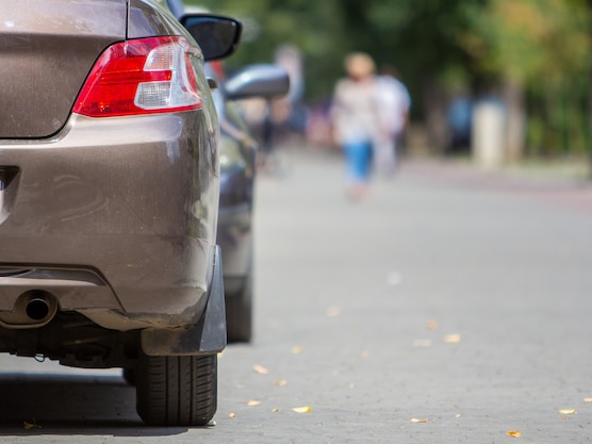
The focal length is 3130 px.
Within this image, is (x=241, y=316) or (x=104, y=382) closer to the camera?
(x=104, y=382)

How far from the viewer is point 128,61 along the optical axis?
30.4 feet

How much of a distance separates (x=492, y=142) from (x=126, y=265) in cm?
6692

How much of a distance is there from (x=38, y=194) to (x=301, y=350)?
609cm

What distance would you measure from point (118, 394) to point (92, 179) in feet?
10.7

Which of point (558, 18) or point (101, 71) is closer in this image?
point (101, 71)

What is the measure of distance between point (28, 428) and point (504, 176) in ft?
164

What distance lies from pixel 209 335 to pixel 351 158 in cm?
3519

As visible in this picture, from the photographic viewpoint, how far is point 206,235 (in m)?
9.51

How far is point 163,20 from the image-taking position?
31.1 ft

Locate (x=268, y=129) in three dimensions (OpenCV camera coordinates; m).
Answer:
(-0.55, -1.89, 63.83)

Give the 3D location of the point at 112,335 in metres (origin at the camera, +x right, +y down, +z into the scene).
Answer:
(-0.59, 0.37, 10.11)

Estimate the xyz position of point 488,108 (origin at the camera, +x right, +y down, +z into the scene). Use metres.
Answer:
(4.65, -2.76, 75.75)

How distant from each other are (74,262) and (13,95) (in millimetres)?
540

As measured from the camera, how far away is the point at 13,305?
9.12m

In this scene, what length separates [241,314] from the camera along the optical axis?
50.1 feet

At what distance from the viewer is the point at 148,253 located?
30.1ft

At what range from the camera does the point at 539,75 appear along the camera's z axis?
76.2 m

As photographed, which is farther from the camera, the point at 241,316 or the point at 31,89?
the point at 241,316

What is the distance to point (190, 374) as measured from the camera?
10.2m

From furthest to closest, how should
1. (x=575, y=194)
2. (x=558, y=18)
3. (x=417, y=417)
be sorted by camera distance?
1. (x=558, y=18)
2. (x=575, y=194)
3. (x=417, y=417)

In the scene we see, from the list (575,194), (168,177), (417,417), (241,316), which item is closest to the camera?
(168,177)

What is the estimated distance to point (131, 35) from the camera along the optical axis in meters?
9.28
